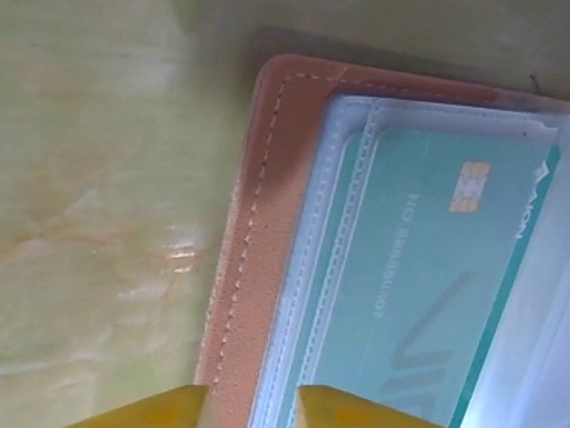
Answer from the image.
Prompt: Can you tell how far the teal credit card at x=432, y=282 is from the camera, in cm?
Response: 13.0 cm

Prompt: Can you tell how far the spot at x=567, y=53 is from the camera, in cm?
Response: 14.4 cm

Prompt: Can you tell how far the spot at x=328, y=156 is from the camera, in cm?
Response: 10.5 cm

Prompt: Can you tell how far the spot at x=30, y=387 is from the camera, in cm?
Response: 10.1 cm

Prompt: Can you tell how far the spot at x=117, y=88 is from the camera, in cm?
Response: 8.9 cm

